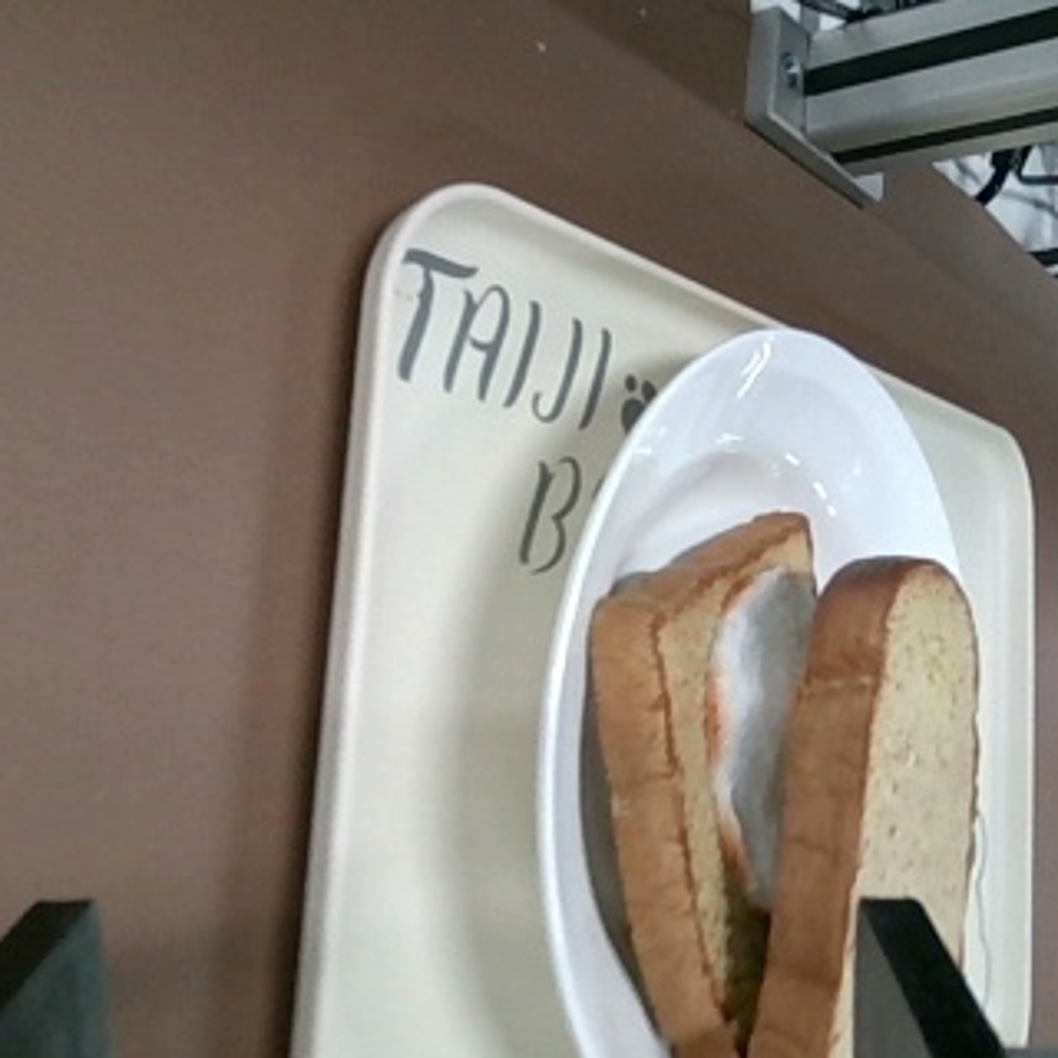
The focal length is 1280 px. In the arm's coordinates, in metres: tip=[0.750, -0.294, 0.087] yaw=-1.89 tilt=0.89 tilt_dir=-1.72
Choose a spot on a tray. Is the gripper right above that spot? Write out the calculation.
Tray: at (520, 342)
Spot straight below the gripper: (94, 819)
Error right in the picture ≈ 0.114 m
Error up in the picture ≈ 0.092 m
Picture right, in the arm's axes = (cos(yaw), sin(yaw)) = (cos(-1.89), sin(-1.89)) = (-0.314, -0.949)
Picture up, in the arm's axes = (-sin(yaw), cos(yaw)) = (0.949, -0.314)
Move = error right × picture right + error up × picture up = 0.114 × (-0.314, -0.949) + 0.092 × (0.949, -0.314) = (0.052, -0.137) m
New position = tip + move = (0.750, -0.294) + (0.052, -0.137) = (0.802, -0.431) m
Length of the move = √(0.052² + (-0.137)²) = 0.147 m
Lined up (within 0.02 m)? 0.147 ≥ 0.02, so no
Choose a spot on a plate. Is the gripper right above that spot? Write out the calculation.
Plate: at (775, 424)
Spot straight below the gripper: (94, 819)
Error right in the picture ≈ 0.216 m
Error up in the picture ≈ 0.076 m
Picture right, in the arm's axes = (cos(yaw), sin(yaw)) = (cos(-1.89), sin(-1.89)) = (-0.314, -0.949)
Picture up, in the arm's axes = (-sin(yaw), cos(yaw)) = (0.949, -0.314)
Move = error right × picture right + error up × picture up = 0.216 × (-0.314, -0.949) + 0.076 × (0.949, -0.314) = (0.004, -0.229) m
New position = tip + move = (0.750, -0.294) + (0.004, -0.229) = (0.754, -0.523) m
Length of the move = √(0.004² + (-0.229)²) = 0.229 m
Lined up (within 0.02 m)? 0.229 ≥ 0.02, so no
